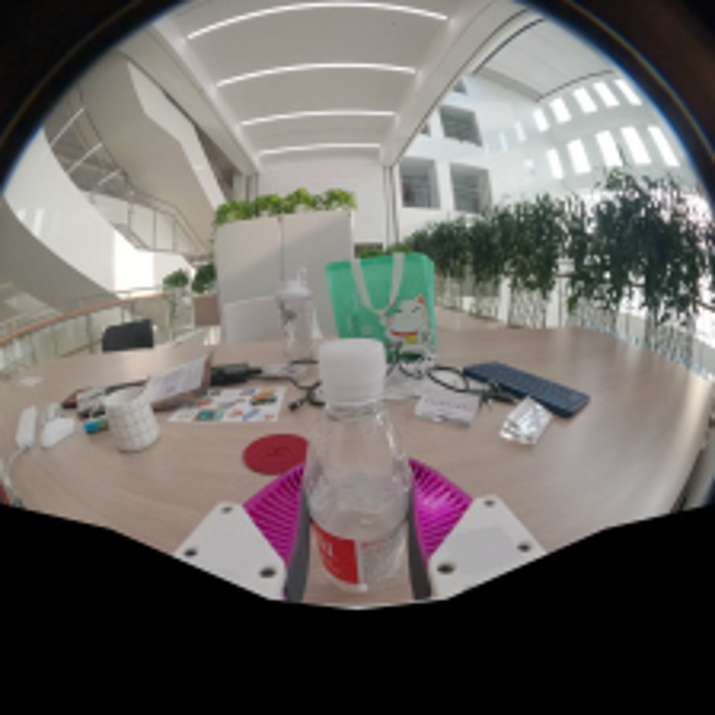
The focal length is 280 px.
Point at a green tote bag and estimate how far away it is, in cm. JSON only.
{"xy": [387, 298], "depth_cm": 62.9}
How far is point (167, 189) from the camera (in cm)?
377.1
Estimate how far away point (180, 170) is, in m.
3.886
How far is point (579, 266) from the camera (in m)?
1.805
